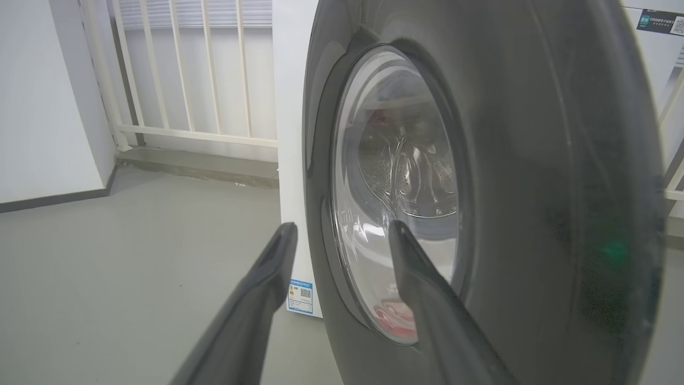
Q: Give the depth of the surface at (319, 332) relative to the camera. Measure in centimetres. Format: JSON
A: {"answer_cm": 64.7}
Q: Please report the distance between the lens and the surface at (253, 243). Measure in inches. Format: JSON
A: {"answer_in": 37.7}
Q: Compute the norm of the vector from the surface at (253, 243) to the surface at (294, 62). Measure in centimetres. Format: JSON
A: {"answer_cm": 72.0}
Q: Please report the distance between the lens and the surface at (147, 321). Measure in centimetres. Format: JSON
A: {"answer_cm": 65.6}
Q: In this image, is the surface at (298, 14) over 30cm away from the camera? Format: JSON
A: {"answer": true}
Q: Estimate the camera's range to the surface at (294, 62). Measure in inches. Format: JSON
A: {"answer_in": 16.6}
